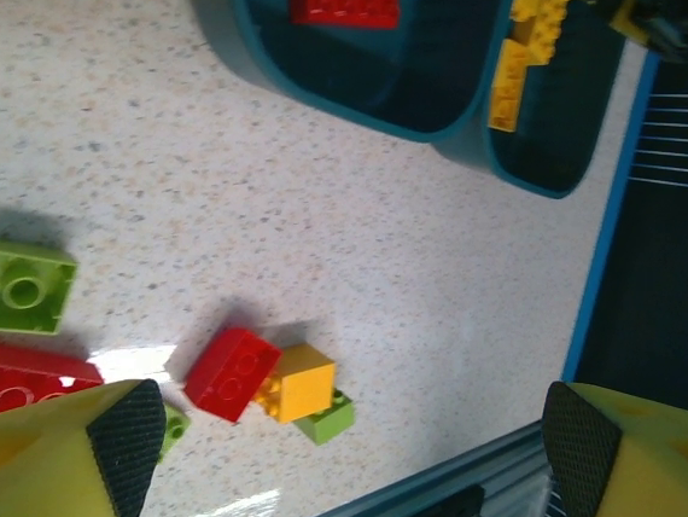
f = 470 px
Q1. Suppose a radar at the camera lens pinged once. Would the echo off the square green brick near 21,289 arrive after the echo off the orange brick near 299,382? Format: JSON
A1. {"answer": "no"}

Q2. If a portrait-mode effect kept the foreground crisp and blurred the background, which of the orange brick near 299,382 or the long red brick near 9,383 would end up blurrier? Format: JSON
A2. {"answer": "the orange brick"}

Q3. If the long red brick near 9,383 and the small green brick near 322,417 were swept leftward together in the camera's view, which of the small green brick near 322,417 or the long red brick near 9,383 would be at the back, liable to be bumped from behind? Format: JSON
A3. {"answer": "the small green brick"}

Q4. In the image, which direction should the orange brick near 299,382 be nudged to increase its distance from the long red brick near 9,383, left or right? Format: JSON
A4. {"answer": "right"}

Q5. If fog creeps into the image from the top edge, which of the square green brick near 21,289 or the long red brick near 9,383 is swallowed first? Format: JSON
A5. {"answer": "the square green brick"}

Q6. Which direction, right or left, in the camera's frame, would you tell someone to slide the gripper so it sits level with the square green brick near 21,289 side to side? Format: JSON
A6. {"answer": "left"}

